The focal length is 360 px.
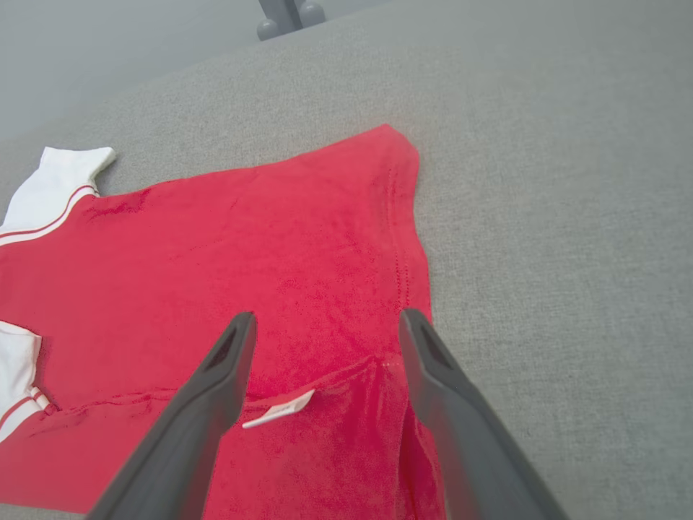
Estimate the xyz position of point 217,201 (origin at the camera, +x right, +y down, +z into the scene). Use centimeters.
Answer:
(-9.3, -4.2, 25.4)

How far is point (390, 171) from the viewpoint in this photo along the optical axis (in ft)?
0.739

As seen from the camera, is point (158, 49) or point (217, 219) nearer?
point (217, 219)

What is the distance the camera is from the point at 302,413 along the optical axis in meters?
0.181

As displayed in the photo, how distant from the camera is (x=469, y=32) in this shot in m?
0.274

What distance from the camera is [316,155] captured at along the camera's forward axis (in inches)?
9.69

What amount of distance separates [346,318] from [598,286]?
0.124m

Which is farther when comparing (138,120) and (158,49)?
(158,49)

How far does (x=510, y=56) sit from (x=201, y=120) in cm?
24.3

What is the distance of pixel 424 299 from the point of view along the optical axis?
19.2 centimetres

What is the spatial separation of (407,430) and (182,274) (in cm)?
17.4

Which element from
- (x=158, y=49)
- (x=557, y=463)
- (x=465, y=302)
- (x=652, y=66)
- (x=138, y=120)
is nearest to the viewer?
(x=557, y=463)

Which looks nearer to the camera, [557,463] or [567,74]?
[557,463]

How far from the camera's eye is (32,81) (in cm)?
62.0

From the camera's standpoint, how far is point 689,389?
149 millimetres

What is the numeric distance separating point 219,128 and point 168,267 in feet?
0.422

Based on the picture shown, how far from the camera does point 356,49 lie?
0.983 ft

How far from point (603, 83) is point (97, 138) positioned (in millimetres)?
427

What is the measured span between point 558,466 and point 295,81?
0.310 m

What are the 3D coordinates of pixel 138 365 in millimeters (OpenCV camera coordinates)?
(-134, 68, 216)

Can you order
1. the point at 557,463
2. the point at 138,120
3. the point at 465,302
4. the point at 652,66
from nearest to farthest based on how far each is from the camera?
the point at 557,463, the point at 465,302, the point at 652,66, the point at 138,120

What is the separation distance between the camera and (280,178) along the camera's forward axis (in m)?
0.246

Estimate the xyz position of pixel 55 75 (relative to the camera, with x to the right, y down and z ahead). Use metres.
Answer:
(-0.522, -0.332, 0.615)
